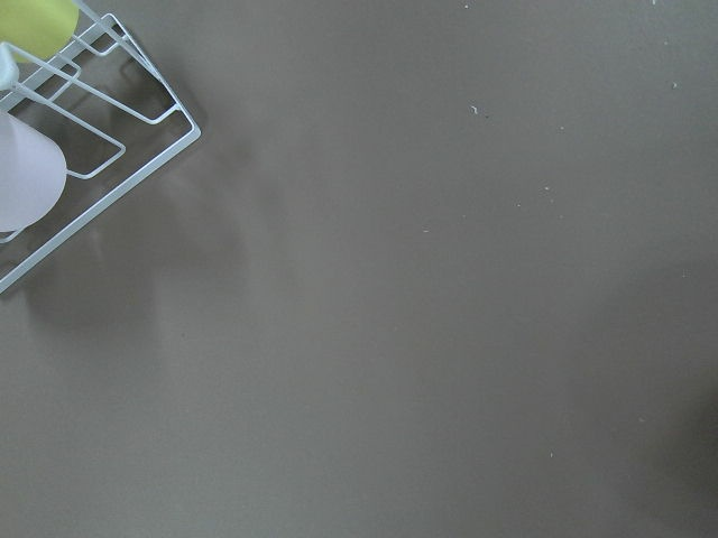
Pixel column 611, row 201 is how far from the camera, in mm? 400
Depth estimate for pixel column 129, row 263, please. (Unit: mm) 432
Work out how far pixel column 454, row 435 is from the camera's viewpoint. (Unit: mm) 398
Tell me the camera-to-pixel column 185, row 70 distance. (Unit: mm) 439
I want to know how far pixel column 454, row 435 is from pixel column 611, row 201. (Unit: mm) 216
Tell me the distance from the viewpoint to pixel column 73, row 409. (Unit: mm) 427
